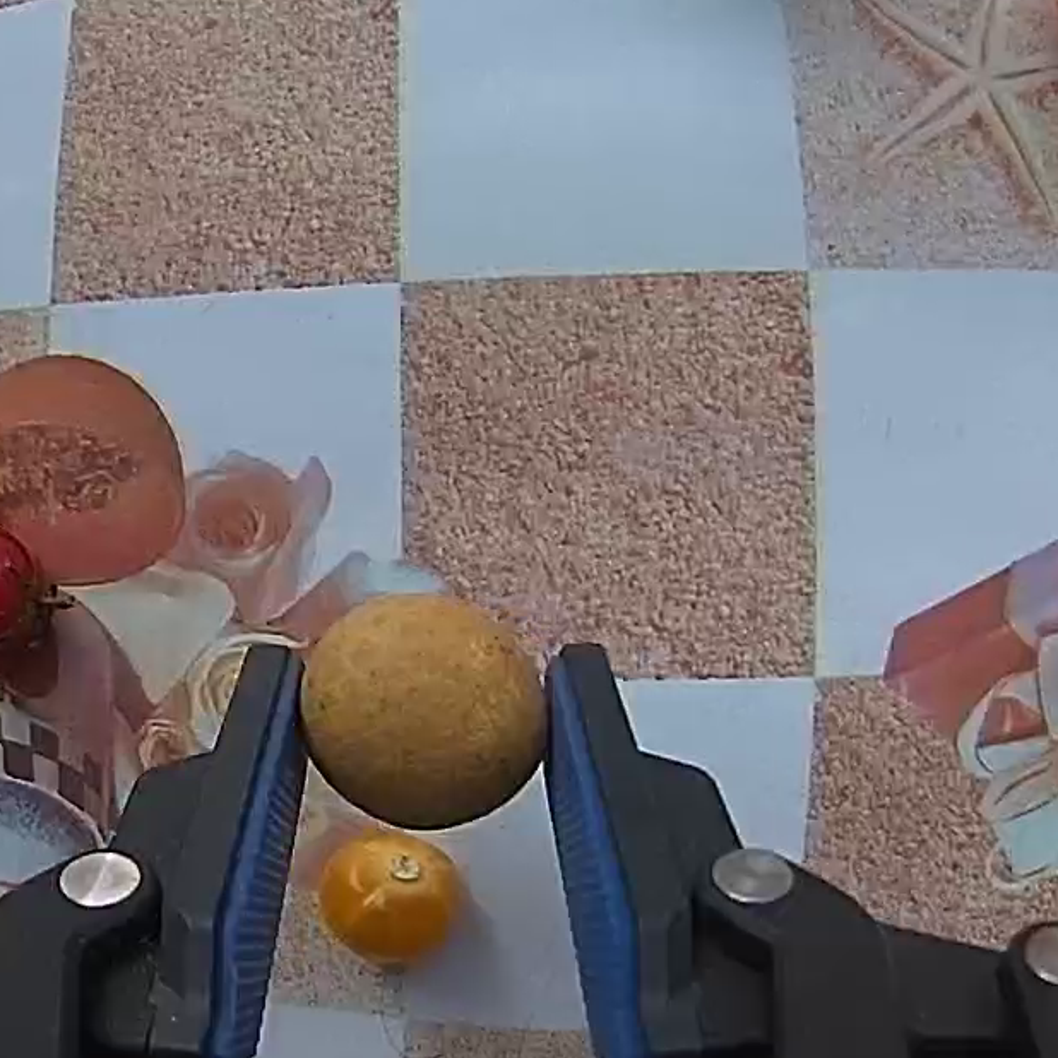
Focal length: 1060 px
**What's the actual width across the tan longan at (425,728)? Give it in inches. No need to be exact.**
1in

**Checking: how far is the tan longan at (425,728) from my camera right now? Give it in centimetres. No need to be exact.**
10cm

